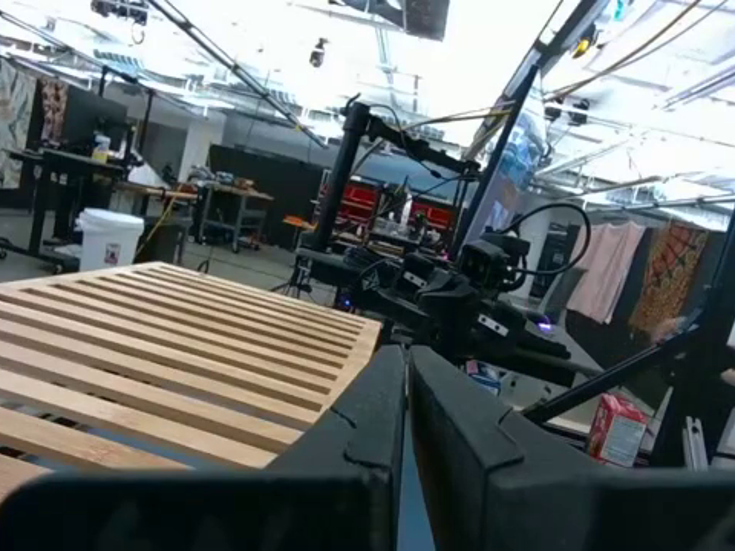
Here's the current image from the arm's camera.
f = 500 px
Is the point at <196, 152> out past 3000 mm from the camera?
yes
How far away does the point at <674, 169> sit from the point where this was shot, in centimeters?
456.9 cm
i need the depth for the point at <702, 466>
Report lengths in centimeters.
67.6 cm
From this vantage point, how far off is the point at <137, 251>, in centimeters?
385.2 cm
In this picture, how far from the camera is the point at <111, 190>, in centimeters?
421.2 cm
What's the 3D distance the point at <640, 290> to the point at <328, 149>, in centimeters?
348.3 cm
